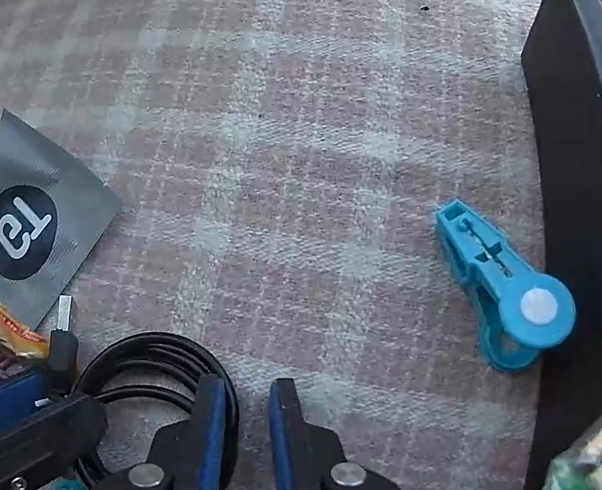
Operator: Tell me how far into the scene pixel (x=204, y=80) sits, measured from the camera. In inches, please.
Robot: 6.1 inches.
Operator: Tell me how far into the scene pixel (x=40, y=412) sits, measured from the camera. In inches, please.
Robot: 3.9 inches.
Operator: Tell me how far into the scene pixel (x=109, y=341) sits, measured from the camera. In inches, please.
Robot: 5.3 inches.
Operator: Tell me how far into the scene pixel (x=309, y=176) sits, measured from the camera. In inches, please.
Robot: 5.6 inches.
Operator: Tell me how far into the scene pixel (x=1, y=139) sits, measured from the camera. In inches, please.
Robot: 5.6 inches.
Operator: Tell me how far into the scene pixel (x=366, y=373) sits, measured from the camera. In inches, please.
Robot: 4.9 inches.
